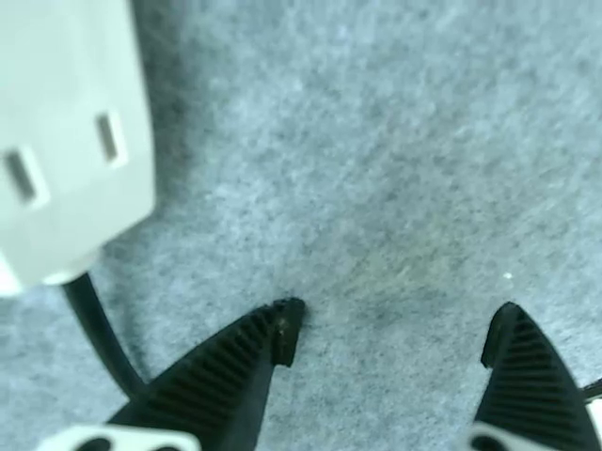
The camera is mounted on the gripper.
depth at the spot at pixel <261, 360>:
0.092 m
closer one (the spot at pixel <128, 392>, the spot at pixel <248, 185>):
the spot at pixel <248, 185>
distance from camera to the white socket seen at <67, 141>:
0.049 m
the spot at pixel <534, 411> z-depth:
0.081 m
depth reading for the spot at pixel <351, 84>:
0.077 m
